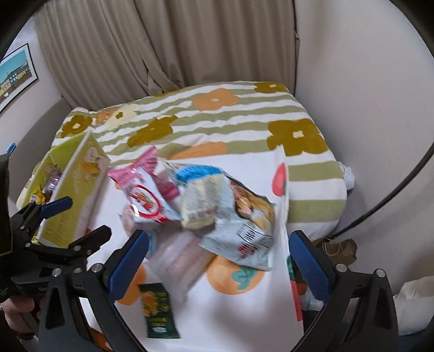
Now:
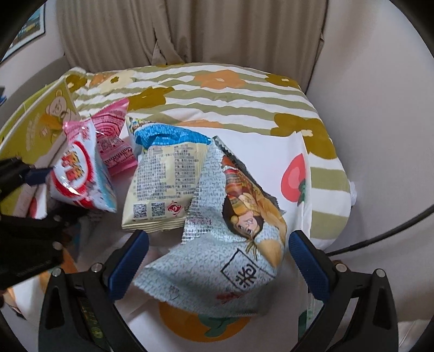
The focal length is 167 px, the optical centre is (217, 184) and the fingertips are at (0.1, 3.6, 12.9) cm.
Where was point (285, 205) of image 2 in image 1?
[274, 199]
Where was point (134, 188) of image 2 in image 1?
[185, 205]
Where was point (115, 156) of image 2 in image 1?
[161, 187]
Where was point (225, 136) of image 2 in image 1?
[229, 160]
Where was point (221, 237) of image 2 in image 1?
[236, 221]
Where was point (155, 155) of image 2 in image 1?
[193, 186]
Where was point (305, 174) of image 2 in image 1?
[285, 177]
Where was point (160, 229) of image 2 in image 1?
[202, 225]
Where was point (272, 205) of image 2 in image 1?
[262, 201]
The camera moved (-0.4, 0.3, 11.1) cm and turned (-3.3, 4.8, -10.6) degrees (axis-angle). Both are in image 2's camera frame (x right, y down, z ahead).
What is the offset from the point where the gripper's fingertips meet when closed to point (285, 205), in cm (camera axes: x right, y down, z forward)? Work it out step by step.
Match in image 1: (274, 199)
Lens distortion: small
Corrected for the turn = (274, 199) rotated by (3.3, -4.8, 10.6) degrees = (256, 198)
Disparity in x = 256 - 285 = -29 px
Pixels from centre = 256 - 217 = 39 px
Depth = (focal length × move right - pixels from centre × move ahead) / disparity = (167 × (-0.4) - 39 × 11.1) / (-29) = (-66.8 - 432.9) / (-29) = -499.7 / (-29) = 17.2 cm
Right of the camera ≈ 7.5 cm
Down from the camera ≈ 2.3 cm
From the fingertips = (right, down, depth) - fingertips = (7.5, 2.3, 17.2) - (0.1, 3.6, 12.9) = (7.4, -1.3, 4.3) cm
Between the fingers? no
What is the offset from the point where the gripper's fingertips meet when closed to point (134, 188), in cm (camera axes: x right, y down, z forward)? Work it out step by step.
Match in image 1: (185, 205)
Lens distortion: too large to triangulate
Depth by eye ≈ 11.7 cm
Right of the camera ≈ -6.4 cm
Down from the camera ≈ 0.3 cm
From the fingertips = (right, down, depth) - fingertips = (-6.4, 0.3, 11.7) - (0.1, 3.6, 12.9) = (-6.5, -3.3, -1.2) cm
Between the fingers? no
